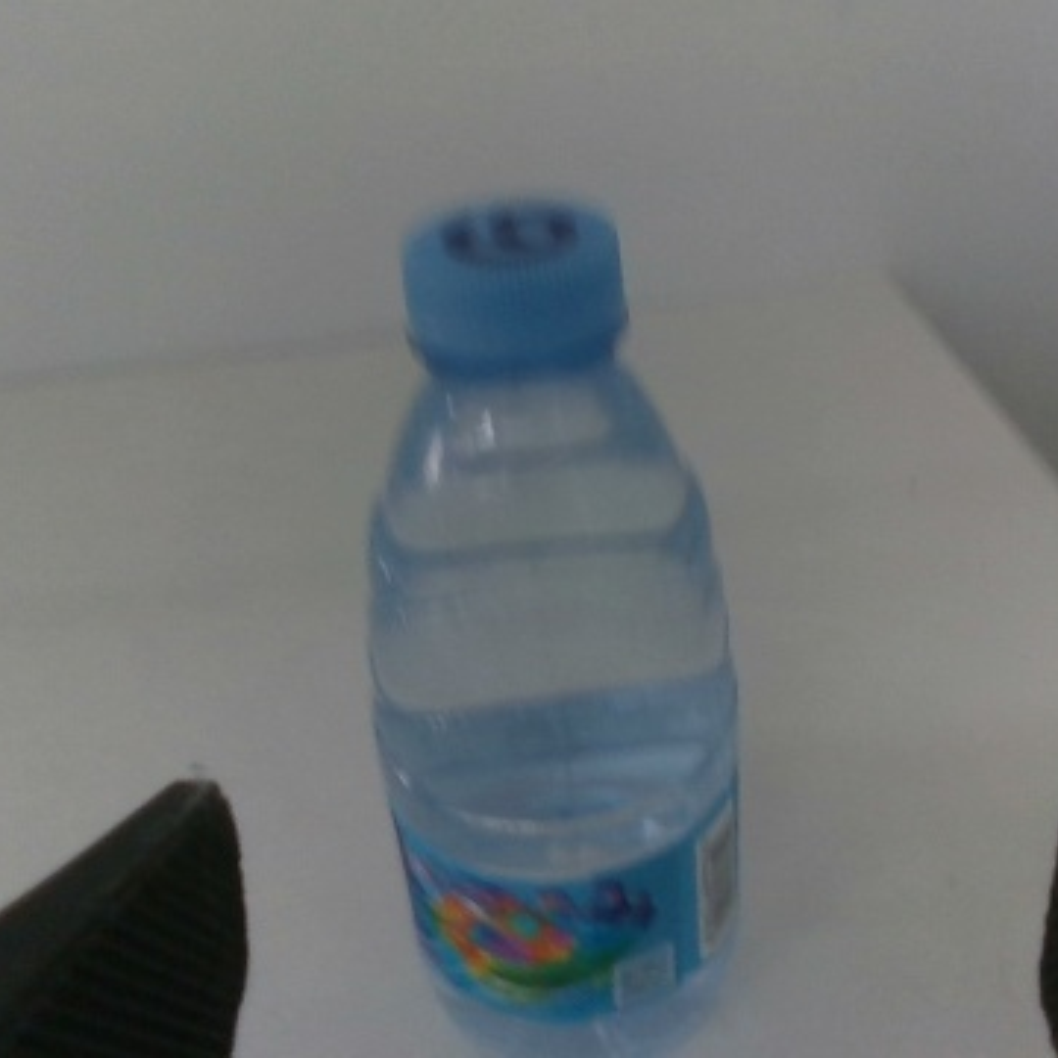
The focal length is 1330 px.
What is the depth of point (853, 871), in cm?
29.7
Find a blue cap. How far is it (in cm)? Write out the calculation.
Pixel: (509, 263)
Edges: (408, 294), (621, 276)
Apparent size = √((621 − 408)² + (294 − 276)²) = 214 px
Real size ≈ 2.8 cm
Depth = focal length × real size / apparent size = 1330 × 2.8 / 214 = 17.4 cm
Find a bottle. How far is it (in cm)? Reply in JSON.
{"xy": [551, 627], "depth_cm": 20.1}
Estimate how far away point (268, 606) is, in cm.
39.6
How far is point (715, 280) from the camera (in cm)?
55.6
